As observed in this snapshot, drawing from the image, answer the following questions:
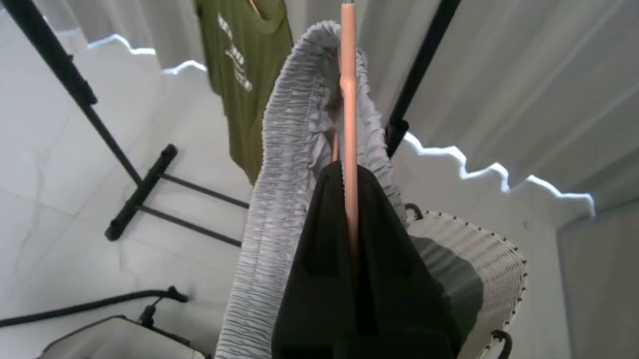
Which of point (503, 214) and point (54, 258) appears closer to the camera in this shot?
point (54, 258)

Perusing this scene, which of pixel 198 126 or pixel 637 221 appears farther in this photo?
pixel 198 126

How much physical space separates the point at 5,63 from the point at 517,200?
228.9cm

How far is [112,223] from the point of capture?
1.106 m

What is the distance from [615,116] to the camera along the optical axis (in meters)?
1.021

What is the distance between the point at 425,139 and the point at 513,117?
1.114 ft

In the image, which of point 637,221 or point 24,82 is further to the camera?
point 24,82

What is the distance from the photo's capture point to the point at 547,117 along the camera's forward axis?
110.5cm

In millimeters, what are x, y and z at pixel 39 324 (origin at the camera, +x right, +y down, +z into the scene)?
(-815, 423, 942)

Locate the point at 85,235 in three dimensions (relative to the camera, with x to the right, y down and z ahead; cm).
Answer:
(-79.3, 19.1, 110.3)

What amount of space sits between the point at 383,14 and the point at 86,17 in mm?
1316

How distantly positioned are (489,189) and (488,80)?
513 millimetres

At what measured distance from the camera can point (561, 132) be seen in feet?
3.725

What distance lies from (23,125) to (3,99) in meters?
0.171

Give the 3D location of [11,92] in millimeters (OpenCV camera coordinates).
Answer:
(-1278, -362, 1348)

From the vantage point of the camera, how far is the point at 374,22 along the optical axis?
3.420 feet

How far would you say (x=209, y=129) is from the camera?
1391 millimetres

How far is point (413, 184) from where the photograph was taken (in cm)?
136.8

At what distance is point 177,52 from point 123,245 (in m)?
0.879

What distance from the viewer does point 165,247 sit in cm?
112.5

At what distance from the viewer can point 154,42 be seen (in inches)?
54.96
